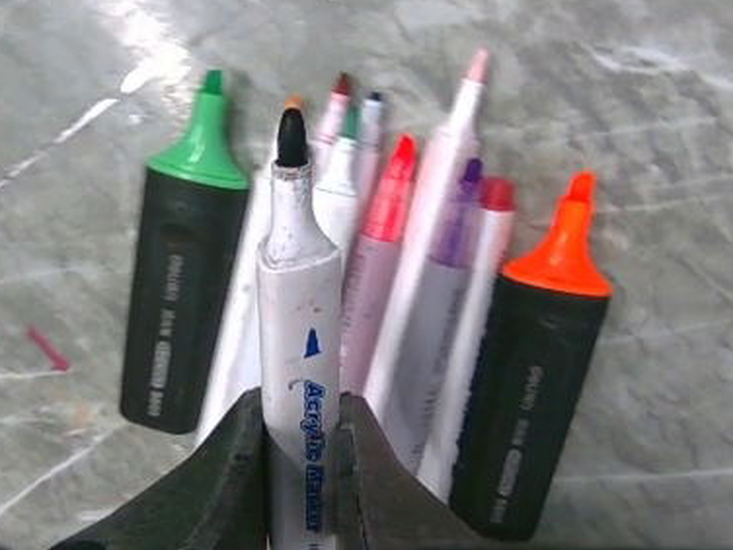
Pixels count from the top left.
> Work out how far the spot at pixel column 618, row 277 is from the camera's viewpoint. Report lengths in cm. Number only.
19.9
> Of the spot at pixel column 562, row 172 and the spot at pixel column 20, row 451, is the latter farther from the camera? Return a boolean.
True
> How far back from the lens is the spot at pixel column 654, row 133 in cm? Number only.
19.1
